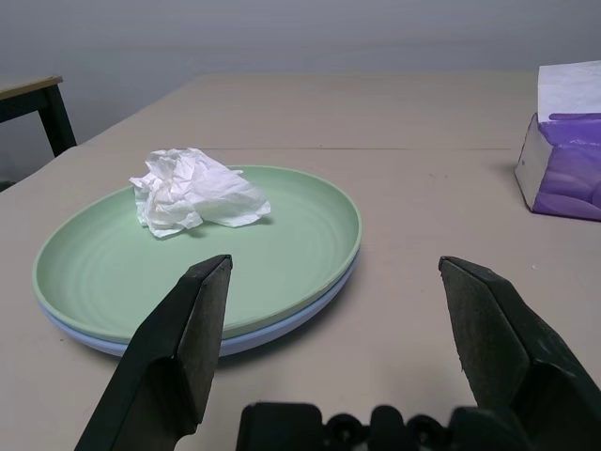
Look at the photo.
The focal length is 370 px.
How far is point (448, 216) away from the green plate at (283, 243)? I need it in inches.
~5.6 in

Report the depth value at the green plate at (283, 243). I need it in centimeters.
I'd say 23.9 cm.

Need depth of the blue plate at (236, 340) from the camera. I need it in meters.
Estimated at 0.158 m.

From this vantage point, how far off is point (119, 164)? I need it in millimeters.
Somewhere near 411 mm.

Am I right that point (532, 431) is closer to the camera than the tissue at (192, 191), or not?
Yes.

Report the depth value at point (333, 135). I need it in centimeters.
I'd say 48.3 cm.

